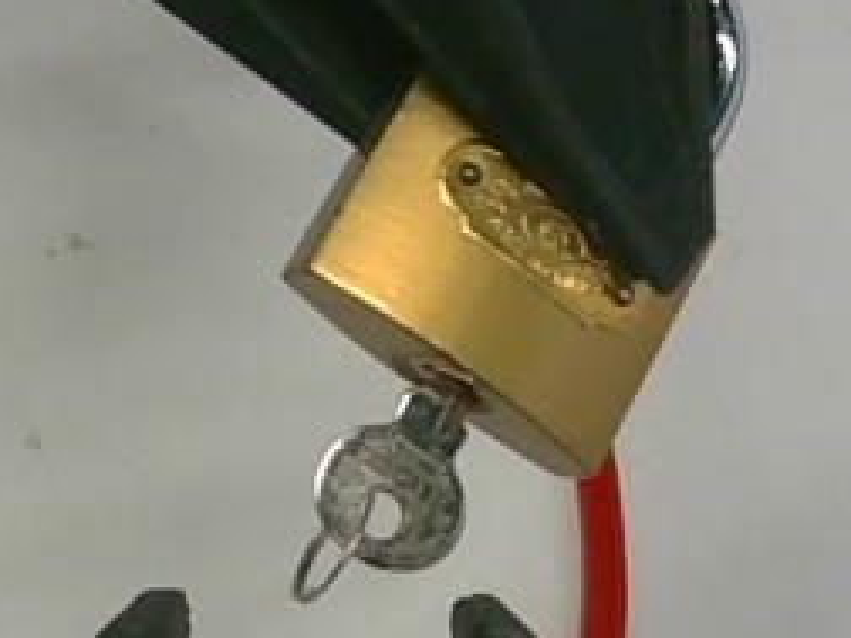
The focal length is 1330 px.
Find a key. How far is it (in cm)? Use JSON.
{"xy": [390, 497], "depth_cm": 16.0}
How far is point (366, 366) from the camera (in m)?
0.394
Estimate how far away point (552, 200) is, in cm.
15.8
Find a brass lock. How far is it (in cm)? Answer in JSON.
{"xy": [433, 254], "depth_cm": 15.3}
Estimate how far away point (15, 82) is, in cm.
36.7
